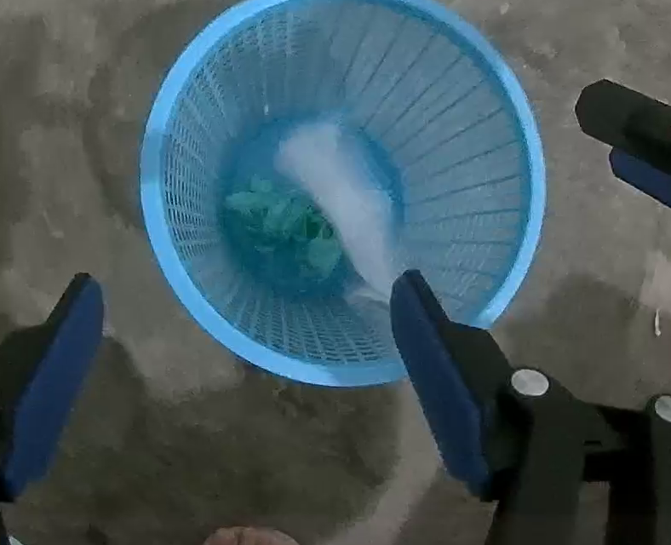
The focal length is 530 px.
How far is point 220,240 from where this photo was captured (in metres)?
0.435

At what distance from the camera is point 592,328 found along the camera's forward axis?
22.71 inches

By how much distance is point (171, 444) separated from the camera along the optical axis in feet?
1.649

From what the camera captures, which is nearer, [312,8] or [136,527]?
[312,8]

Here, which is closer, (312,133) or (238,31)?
(238,31)

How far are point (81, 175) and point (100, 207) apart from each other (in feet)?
0.125

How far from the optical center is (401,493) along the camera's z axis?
1.782 feet

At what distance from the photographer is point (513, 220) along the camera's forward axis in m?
0.334

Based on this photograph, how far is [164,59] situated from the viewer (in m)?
0.481

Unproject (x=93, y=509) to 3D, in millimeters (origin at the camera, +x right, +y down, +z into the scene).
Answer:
(-247, 277, 493)

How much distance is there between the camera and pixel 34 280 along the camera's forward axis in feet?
1.535

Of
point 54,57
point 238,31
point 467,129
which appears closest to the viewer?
point 238,31

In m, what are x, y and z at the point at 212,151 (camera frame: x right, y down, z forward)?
(-0.094, -0.092, 0.384)

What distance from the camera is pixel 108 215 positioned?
478mm

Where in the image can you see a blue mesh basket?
[162,155]

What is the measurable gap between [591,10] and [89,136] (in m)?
0.636

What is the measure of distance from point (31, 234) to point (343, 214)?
31.5 centimetres

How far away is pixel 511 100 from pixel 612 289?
14.69 inches
